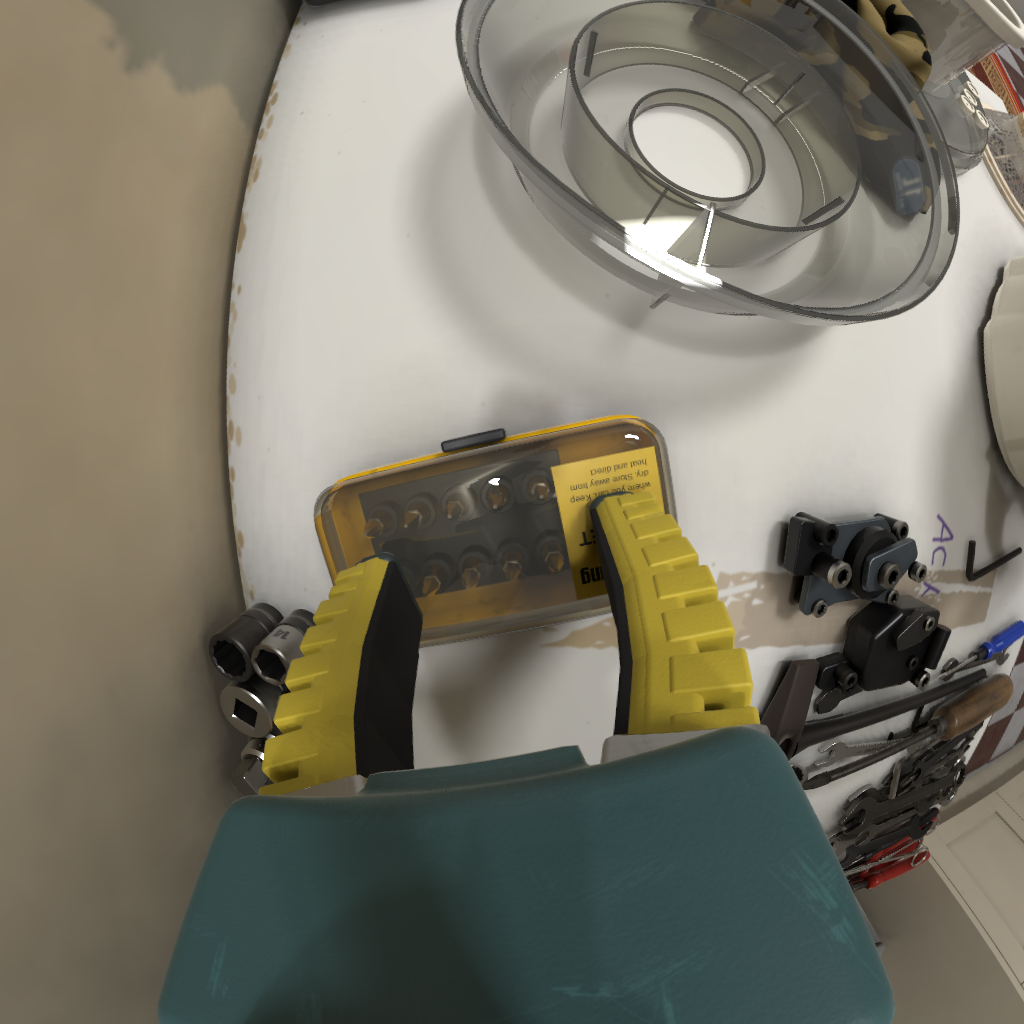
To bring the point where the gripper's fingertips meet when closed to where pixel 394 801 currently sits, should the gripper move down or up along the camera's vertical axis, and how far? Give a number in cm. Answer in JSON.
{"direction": "down", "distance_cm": 1.7}

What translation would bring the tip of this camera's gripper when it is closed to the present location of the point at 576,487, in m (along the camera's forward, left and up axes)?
(0.002, -0.024, 0.026)

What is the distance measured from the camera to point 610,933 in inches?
1.03

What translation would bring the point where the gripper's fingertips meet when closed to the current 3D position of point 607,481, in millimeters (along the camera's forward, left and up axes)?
(1, -34, 28)

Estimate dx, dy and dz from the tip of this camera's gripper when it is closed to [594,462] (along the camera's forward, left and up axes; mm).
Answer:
(0, -29, 34)

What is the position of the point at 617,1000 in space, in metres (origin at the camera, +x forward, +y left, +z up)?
(0.020, -0.009, -0.040)

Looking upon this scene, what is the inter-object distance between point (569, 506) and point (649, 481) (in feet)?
0.09

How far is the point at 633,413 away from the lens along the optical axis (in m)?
0.18

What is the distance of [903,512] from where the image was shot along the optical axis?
0.18 meters

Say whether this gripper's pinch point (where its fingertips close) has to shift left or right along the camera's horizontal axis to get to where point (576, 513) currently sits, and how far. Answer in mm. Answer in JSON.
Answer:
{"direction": "right", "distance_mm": 24}

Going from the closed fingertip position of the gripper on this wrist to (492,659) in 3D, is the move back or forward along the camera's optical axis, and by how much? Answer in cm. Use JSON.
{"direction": "forward", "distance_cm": 6.2}

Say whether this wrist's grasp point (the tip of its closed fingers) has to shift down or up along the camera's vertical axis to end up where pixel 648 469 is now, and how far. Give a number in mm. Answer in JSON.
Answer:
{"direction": "up", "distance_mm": 32}

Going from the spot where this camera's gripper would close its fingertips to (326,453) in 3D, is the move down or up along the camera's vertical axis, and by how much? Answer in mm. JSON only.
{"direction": "up", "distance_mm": 44}

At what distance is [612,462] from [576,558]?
1.32 inches

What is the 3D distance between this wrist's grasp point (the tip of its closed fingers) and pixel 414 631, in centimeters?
3.3

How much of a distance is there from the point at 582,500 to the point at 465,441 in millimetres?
43

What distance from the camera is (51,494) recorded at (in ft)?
0.28

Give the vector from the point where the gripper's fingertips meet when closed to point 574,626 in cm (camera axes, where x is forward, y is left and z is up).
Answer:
(5.8, -3.2, -3.3)

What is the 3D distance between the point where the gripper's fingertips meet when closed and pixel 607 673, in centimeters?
9.9

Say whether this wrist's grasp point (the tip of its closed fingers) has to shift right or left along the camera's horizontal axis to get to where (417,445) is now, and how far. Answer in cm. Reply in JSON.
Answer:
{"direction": "left", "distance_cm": 3.6}
